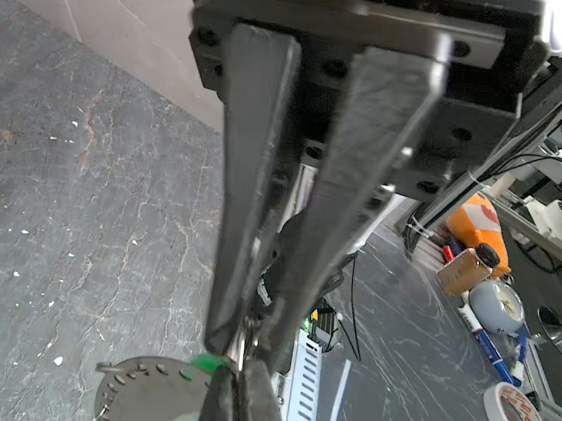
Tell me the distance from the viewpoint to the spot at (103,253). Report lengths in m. Depth: 0.483 meters.
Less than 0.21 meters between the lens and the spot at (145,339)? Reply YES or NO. NO
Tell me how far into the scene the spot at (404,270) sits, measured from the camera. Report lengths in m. It's about 0.799 meters away.
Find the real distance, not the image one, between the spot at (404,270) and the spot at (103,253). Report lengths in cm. Close to 54.3 centimeters.
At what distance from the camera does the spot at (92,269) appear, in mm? The spot at (92,269) sits about 463 millimeters away.
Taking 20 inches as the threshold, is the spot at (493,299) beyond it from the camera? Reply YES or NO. YES
